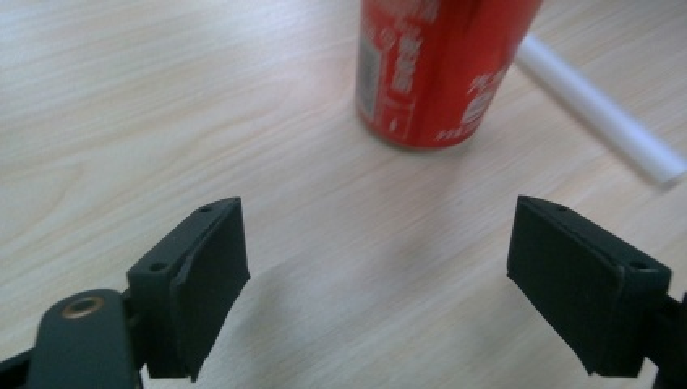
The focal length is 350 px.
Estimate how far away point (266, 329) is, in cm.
11.5
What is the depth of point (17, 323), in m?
0.114
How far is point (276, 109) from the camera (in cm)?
16.2
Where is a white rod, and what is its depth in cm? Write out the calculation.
Location: (665, 166)
Edge pixels: (591, 121), (610, 99)
Span in pixels = √((610 − 591)² + (121 − 99)²) = 29 px
Real span ≈ 1.3 cm
Distance from the camera = focal length × real span / span in pixels = 350 × 1.3 / 29 = 15.7 cm
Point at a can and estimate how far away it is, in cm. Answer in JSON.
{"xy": [438, 51], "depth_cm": 11.0}
